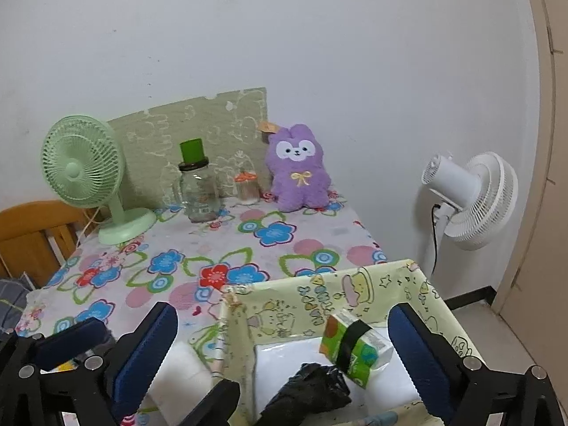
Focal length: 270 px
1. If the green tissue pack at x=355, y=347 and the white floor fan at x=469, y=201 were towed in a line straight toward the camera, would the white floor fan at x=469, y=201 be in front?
no
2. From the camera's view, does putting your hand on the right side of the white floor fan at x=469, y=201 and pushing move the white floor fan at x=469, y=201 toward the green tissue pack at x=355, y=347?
yes
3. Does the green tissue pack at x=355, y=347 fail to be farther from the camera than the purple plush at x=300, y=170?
yes
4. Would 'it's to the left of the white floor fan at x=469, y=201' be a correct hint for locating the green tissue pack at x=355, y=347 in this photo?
yes
